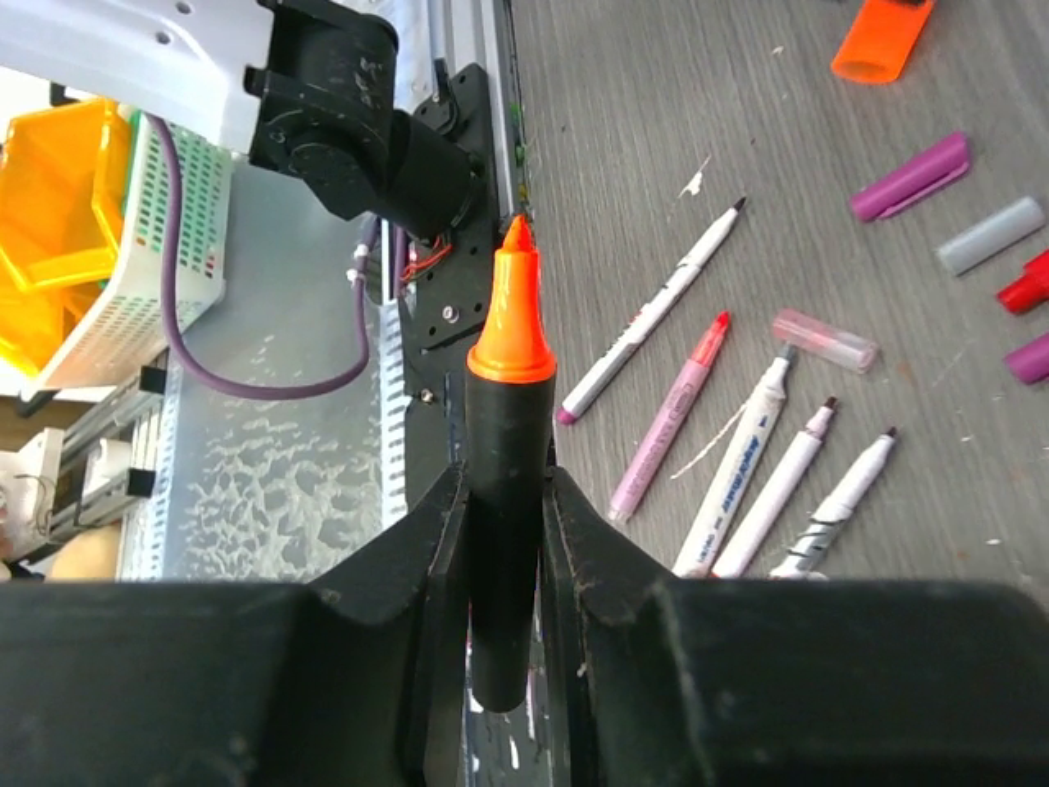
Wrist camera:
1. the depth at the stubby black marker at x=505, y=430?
~110 mm
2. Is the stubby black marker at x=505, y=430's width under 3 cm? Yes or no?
Yes
